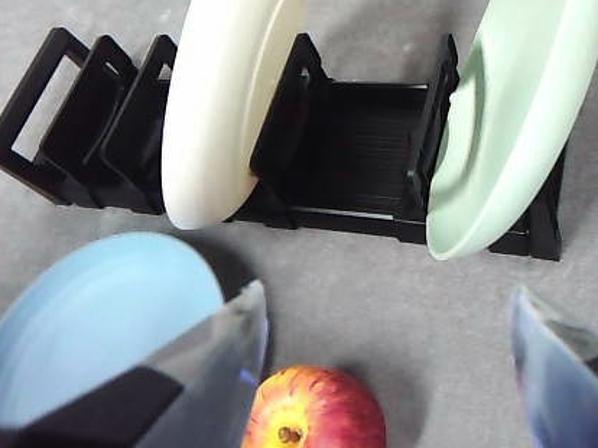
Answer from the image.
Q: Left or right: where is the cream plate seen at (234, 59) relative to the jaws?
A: left
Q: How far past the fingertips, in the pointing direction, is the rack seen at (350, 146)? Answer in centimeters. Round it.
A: approx. 33 cm
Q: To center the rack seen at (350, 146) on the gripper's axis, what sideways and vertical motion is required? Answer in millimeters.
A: 27 mm to the left, 73 mm down
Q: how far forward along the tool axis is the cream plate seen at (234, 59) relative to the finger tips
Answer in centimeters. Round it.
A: approx. 20 cm
